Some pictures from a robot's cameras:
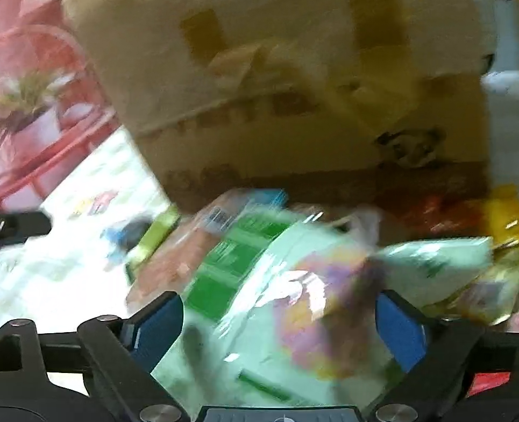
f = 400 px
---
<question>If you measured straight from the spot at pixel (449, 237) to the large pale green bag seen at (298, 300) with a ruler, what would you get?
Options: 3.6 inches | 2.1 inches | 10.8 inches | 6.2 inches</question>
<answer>6.2 inches</answer>
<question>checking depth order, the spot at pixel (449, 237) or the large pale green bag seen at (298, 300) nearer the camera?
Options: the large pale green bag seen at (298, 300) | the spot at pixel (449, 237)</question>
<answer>the large pale green bag seen at (298, 300)</answer>
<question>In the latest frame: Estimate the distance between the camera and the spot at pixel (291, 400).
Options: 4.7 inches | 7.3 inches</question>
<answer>4.7 inches</answer>
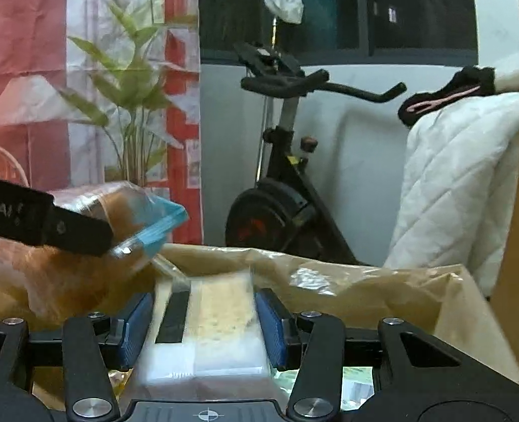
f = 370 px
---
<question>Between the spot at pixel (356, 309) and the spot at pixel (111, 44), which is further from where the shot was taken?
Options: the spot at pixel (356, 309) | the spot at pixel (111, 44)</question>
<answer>the spot at pixel (111, 44)</answer>
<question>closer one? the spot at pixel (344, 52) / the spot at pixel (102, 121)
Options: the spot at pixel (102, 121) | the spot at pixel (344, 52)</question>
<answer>the spot at pixel (102, 121)</answer>
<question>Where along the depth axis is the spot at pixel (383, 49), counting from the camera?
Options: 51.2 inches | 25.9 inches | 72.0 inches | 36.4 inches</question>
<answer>51.2 inches</answer>
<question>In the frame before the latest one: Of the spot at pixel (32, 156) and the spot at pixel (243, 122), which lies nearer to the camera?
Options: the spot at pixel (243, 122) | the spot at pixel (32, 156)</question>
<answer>the spot at pixel (243, 122)</answer>
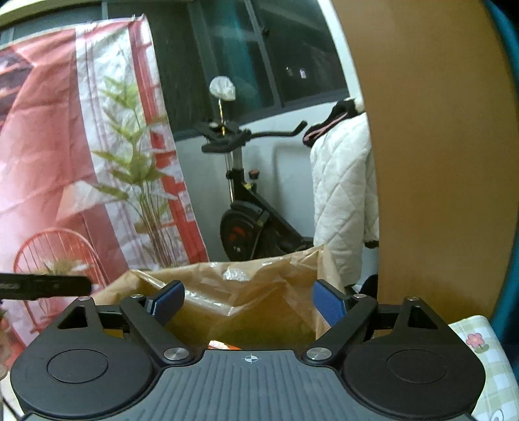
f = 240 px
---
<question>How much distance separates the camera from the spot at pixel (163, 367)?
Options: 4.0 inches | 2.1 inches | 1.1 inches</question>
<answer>2.1 inches</answer>
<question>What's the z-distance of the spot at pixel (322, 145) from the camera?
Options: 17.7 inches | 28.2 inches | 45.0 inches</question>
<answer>28.2 inches</answer>
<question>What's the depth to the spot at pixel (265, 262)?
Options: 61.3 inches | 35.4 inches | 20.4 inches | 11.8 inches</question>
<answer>11.8 inches</answer>
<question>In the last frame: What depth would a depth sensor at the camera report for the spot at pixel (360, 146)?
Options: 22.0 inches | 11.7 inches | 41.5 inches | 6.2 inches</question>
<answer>22.0 inches</answer>
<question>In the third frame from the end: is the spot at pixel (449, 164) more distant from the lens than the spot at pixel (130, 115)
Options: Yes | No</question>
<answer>No</answer>
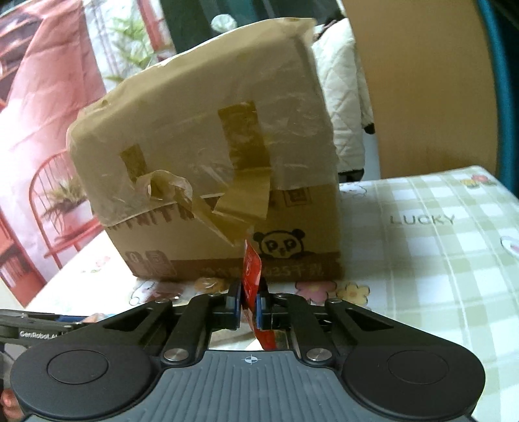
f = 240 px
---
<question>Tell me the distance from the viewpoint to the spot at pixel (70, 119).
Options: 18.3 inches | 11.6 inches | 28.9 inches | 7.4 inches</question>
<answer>28.9 inches</answer>
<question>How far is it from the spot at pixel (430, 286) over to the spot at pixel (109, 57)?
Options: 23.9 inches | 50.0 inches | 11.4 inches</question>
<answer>50.0 inches</answer>
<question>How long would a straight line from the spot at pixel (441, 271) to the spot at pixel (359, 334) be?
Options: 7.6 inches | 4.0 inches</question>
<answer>7.6 inches</answer>
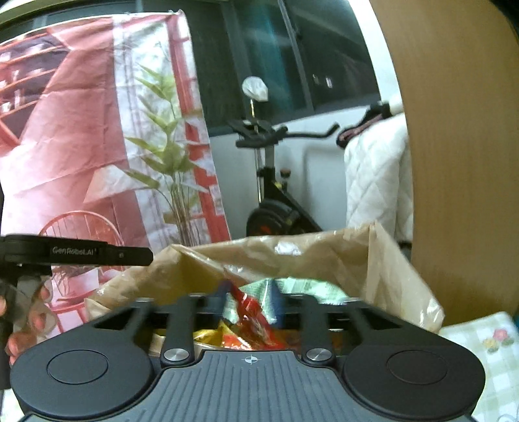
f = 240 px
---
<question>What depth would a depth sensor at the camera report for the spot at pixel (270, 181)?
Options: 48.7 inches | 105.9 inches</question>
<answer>48.7 inches</answer>
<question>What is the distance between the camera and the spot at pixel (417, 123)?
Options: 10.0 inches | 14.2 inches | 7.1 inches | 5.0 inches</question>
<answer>14.2 inches</answer>
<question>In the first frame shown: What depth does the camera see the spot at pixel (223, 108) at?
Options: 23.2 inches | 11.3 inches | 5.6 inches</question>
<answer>11.3 inches</answer>
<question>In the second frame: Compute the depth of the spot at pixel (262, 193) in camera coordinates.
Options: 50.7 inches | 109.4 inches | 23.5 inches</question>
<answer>50.7 inches</answer>
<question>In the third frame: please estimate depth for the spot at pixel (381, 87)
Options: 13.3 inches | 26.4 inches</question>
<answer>13.3 inches</answer>
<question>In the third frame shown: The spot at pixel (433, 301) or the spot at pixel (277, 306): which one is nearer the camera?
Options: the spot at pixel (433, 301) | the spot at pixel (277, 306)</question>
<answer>the spot at pixel (277, 306)</answer>
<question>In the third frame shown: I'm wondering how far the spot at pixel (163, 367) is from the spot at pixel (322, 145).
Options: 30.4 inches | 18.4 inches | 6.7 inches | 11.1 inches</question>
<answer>30.4 inches</answer>
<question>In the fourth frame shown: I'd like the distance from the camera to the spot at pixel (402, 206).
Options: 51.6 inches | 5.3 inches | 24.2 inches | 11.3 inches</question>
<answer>11.3 inches</answer>
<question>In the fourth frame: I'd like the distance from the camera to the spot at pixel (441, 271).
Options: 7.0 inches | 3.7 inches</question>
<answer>7.0 inches</answer>
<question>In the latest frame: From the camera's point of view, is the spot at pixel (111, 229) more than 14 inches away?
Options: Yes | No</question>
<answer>Yes</answer>
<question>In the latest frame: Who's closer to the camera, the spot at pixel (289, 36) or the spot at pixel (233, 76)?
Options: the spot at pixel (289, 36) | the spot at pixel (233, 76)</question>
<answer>the spot at pixel (289, 36)</answer>
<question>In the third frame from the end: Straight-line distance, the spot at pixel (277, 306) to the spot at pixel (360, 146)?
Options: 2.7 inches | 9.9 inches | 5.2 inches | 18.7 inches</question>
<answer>18.7 inches</answer>
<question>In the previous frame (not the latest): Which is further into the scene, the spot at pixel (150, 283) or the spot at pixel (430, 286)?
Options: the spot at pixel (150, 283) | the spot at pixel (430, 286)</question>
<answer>the spot at pixel (150, 283)</answer>
